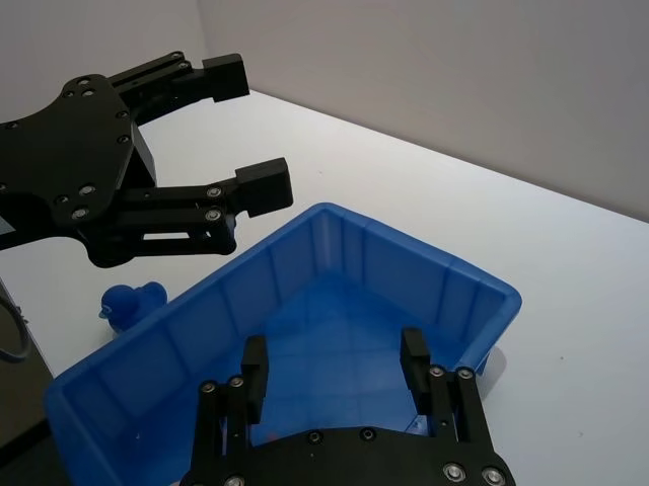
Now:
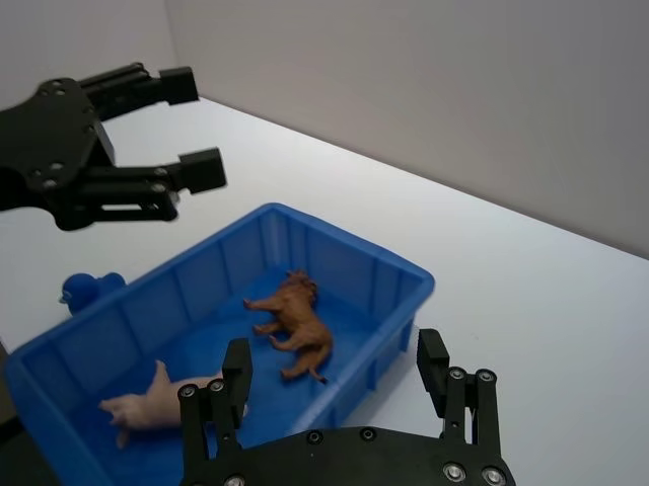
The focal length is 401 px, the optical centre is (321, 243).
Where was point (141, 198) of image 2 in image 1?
[190, 226]
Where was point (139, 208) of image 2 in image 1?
[187, 236]
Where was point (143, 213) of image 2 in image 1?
[192, 243]
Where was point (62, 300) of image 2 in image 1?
[102, 314]
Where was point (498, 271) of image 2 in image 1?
[581, 277]
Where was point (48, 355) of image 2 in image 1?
[90, 382]
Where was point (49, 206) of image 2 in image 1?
[79, 235]
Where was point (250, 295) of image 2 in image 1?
[301, 304]
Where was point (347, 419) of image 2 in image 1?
hidden
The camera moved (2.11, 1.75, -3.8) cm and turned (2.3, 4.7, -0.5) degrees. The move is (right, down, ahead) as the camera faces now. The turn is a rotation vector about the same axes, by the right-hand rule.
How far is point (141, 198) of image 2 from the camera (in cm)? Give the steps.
Same point in image 1: (190, 226)
Lens distortion: small
Corrected for the turn = (190, 226) rotated by (-2.3, -4.7, 0.5) degrees = (153, 241)
Parallax in y = 241 - 198 = 43 px
Pixels from centre = 241 - 243 = -2 px
Depth = (focal length * move down - pixels from centre * move ahead) / parallax = (401 * 1.75 - (-2) * (-3.8)) / 43 = (701.75 - 7.6) / 43 = 694.15 / 43 = 16.1 cm
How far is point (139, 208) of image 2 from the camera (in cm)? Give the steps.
Same point in image 1: (187, 236)
Lens distortion: small
Corrected for the turn = (187, 236) rotated by (-2.3, -4.7, 0.5) degrees = (149, 251)
Parallax in y = 251 - 208 = 43 px
Pixels from centre = 251 - 243 = 8 px
Depth = (focal length * move down - pixels from centre * move ahead) / parallax = (401 * 1.75 - 8 * (-3.8)) / 43 = (701.75 - (-30.4)) / 43 = 732.15 / 43 = 17.0 cm
